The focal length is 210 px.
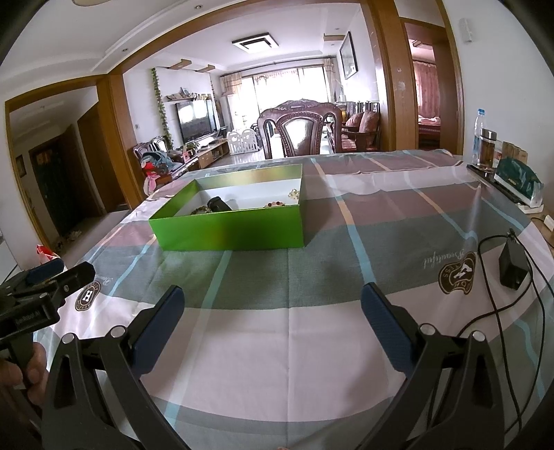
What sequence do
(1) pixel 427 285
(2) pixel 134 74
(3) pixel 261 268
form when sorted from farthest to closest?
1. (2) pixel 134 74
2. (3) pixel 261 268
3. (1) pixel 427 285

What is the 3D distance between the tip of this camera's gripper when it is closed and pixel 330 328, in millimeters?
117

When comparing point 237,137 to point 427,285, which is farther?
point 237,137

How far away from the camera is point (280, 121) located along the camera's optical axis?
1029mm

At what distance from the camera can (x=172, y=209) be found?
41.7 centimetres

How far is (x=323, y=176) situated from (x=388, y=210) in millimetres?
224

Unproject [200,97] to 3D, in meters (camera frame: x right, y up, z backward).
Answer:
(-1.820, 3.190, -4.410)

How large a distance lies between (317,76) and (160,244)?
6.101 meters

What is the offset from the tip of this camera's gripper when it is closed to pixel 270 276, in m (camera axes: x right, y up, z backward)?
(-0.005, -0.033, -0.156)

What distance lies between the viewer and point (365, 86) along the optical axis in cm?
265.6

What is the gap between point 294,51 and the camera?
157.01 inches

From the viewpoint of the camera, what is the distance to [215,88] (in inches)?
195.89

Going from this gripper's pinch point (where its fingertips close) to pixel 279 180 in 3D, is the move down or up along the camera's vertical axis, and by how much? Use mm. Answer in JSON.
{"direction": "up", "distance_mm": 138}

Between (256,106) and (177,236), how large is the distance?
5993 mm

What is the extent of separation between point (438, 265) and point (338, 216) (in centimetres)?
20.1

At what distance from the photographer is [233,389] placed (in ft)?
0.511

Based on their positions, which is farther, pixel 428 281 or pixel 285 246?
pixel 285 246

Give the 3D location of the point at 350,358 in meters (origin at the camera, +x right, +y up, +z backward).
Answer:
(0.073, -0.128, -0.165)

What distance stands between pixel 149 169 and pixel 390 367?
339.8 cm

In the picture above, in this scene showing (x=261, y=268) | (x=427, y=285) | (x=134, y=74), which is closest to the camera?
(x=427, y=285)

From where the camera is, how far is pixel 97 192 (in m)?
3.075

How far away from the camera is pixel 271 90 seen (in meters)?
5.038

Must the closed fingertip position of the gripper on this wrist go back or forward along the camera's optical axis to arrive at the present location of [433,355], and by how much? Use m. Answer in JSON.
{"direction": "back", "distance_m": 0.086}

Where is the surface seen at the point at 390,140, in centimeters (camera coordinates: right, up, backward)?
(123.7, 90.6, -189.4)

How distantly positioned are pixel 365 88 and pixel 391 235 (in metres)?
3.467

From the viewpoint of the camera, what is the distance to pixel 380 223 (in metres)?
0.339

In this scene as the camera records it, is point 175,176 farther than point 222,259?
Yes
